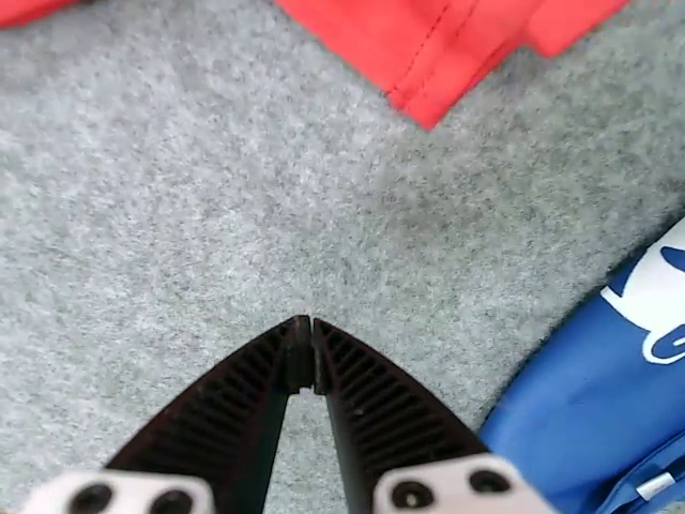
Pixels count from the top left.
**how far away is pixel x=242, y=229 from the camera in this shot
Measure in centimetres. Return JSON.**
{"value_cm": 16.3}

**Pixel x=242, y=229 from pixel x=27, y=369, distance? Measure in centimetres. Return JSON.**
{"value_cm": 11.1}

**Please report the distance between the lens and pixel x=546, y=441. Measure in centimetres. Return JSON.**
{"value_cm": 18.6}

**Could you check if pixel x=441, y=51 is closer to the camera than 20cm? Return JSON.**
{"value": true}

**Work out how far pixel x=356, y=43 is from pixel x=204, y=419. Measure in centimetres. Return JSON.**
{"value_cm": 9.6}

